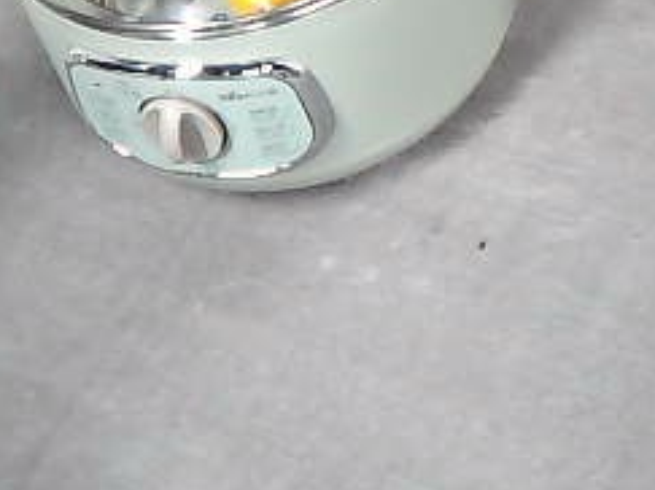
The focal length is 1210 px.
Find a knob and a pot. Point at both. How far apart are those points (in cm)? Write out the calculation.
Knob: at (187, 130), depth: about 52.7 cm
Pot: at (300, 95), depth: about 51.3 cm
Difference across the image: about 5.2 cm
Depth difference = 52.7 - 51.3 = 1.4 cm
Distance = sqrt(difference across the image^2 + depth difference^2) = sqrt(5.2^2 + 1.4^2) = 5.4 cm
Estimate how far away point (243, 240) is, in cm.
59.5
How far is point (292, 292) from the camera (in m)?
0.57
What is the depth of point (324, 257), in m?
0.58
